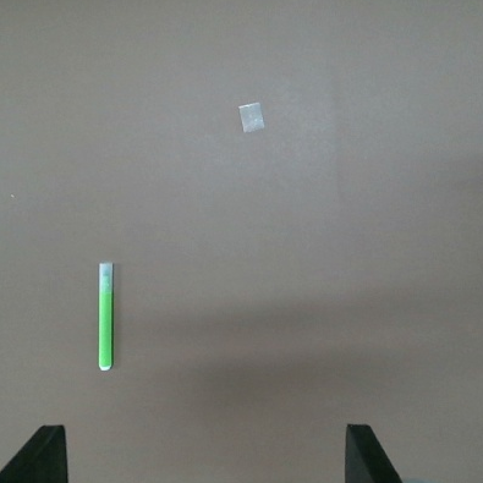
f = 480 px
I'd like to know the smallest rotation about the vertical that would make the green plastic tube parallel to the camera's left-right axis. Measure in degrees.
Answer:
~88 deg
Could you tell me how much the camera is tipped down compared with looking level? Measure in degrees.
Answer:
~82 deg
